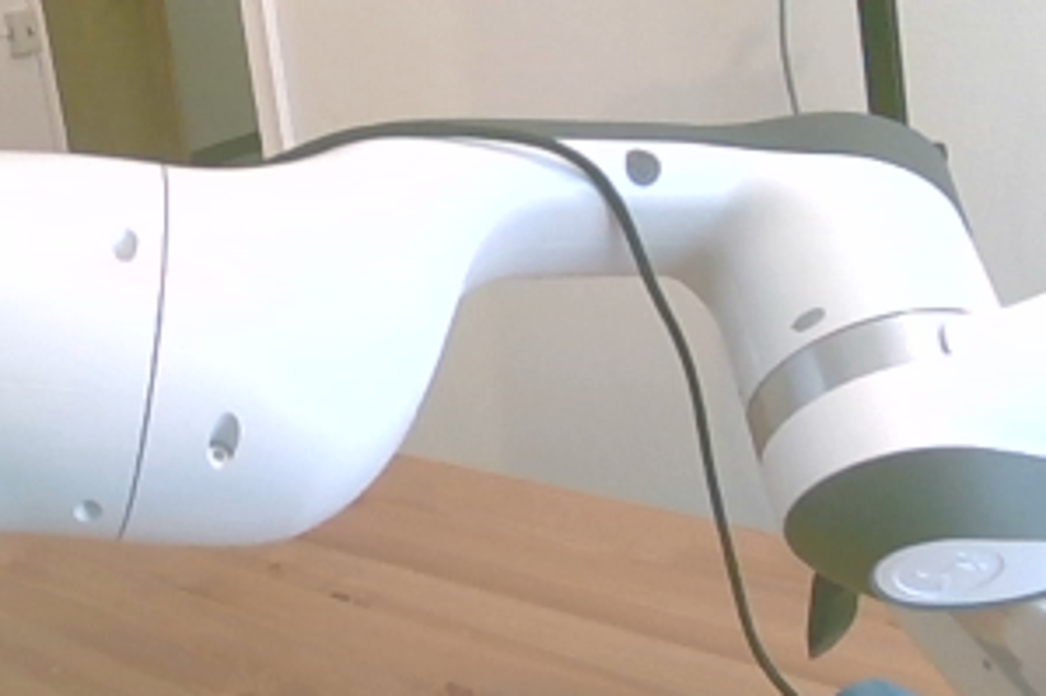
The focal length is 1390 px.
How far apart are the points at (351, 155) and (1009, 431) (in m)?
0.215
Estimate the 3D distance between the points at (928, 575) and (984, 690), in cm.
18.0
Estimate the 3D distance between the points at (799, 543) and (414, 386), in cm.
15.7
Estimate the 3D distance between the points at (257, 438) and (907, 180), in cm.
26.4
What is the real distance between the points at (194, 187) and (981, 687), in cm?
41.8
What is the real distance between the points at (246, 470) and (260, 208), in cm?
7.0
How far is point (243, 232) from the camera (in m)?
0.364
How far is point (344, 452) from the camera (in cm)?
36.6
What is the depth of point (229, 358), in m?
0.349
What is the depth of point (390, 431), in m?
0.376
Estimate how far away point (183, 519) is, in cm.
36.3
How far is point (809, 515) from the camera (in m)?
0.440
